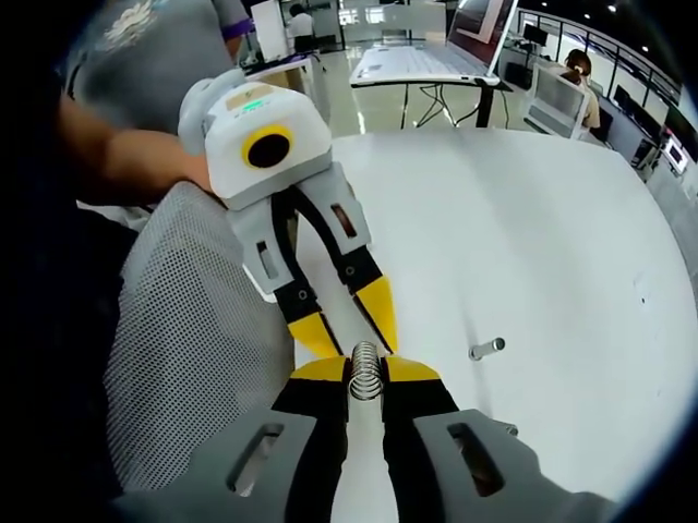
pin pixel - (488, 348)
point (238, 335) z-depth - 20.3 centimetres
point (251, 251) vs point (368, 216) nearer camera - point (251, 251)
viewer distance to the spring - 11.9 centimetres
